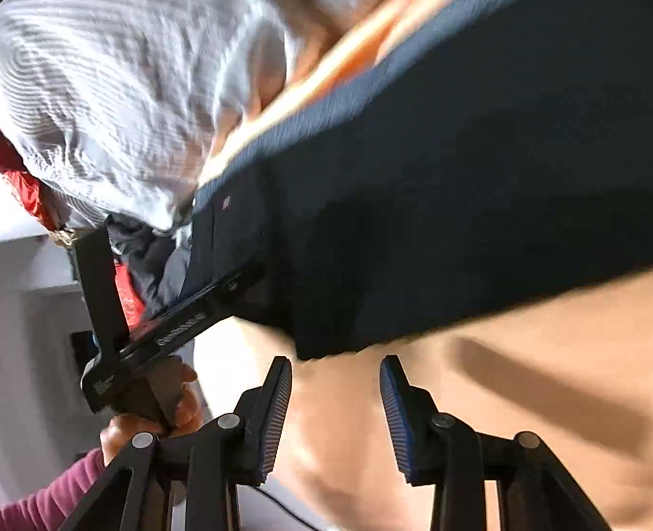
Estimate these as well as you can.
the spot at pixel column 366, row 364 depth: 15.9 centimeters
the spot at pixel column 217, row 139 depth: 34.1 centimeters
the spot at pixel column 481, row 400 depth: 9.9 centimeters
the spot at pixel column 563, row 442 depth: 6.5 centimeters
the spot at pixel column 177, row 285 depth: 65.2 centimeters
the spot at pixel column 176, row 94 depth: 26.3 centimeters
